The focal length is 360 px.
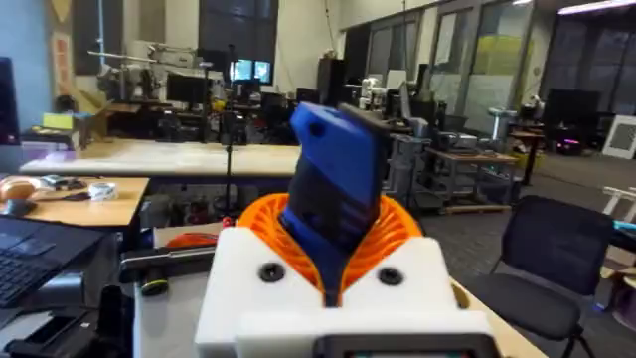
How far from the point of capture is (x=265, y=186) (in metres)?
2.223
